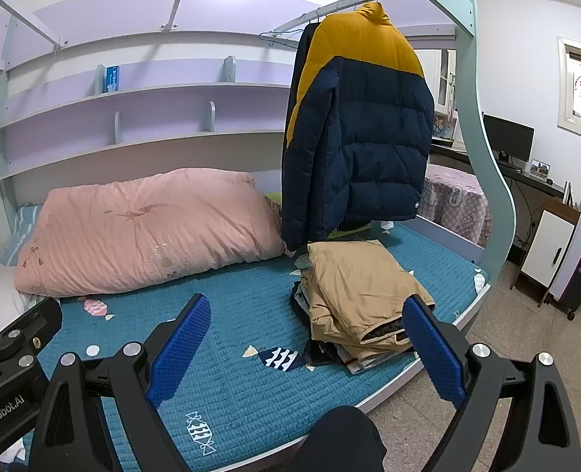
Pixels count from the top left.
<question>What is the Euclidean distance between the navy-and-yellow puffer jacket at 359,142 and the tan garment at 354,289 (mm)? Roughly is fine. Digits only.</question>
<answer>461</answer>
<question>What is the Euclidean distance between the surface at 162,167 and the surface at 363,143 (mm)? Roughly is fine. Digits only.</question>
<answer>901</answer>
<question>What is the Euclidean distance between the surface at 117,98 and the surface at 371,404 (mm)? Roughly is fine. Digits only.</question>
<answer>1445</answer>
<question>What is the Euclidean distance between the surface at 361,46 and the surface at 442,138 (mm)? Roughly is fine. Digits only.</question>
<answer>2199</answer>
